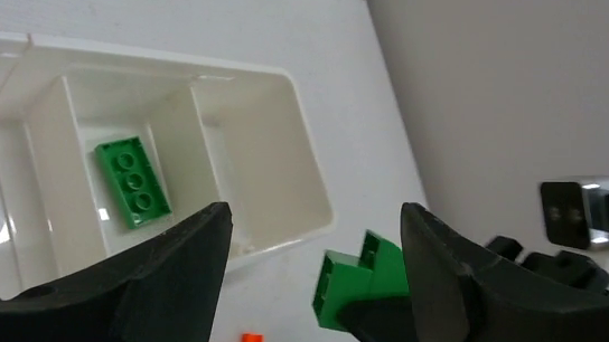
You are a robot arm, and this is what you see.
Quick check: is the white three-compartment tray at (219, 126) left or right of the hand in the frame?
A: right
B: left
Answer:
B: left
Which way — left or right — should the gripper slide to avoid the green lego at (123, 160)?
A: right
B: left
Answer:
A: right
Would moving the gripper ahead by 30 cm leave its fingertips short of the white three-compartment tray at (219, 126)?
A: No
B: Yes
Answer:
A: No
